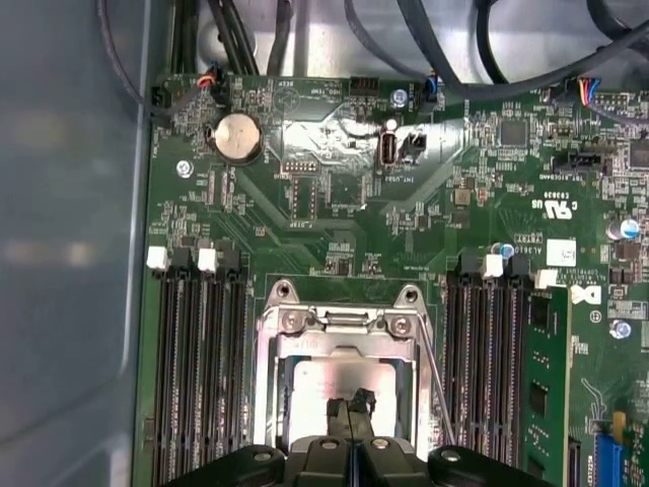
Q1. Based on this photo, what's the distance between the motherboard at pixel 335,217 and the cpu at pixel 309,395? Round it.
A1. 8 centimetres

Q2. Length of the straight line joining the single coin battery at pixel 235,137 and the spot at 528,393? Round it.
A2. 16 centimetres

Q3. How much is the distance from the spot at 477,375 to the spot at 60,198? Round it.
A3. 17 centimetres

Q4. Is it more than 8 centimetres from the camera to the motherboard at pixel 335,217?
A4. yep

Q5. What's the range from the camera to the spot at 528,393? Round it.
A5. 17 centimetres

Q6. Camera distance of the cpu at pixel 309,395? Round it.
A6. 17 centimetres

